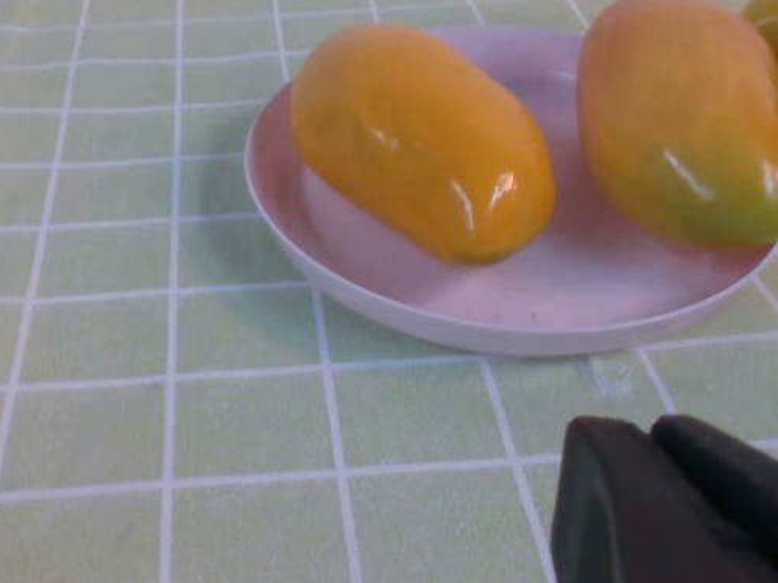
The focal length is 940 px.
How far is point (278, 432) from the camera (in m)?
0.276
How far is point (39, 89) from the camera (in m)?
0.427
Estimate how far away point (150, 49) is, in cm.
45.2
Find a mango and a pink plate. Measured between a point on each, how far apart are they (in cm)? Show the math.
Mango: at (401, 123), depth ~ 30.1 cm
Pink plate: at (596, 284), depth ~ 31.6 cm
Difference in the image plane ~ 8.4 cm
Depth difference = 31.6 - 30.1 = 1.5 cm
Distance = sqrt(difference in the image plane**2 + depth difference**2) = sqrt(8.4**2 + 1.5**2) = 8.5 cm
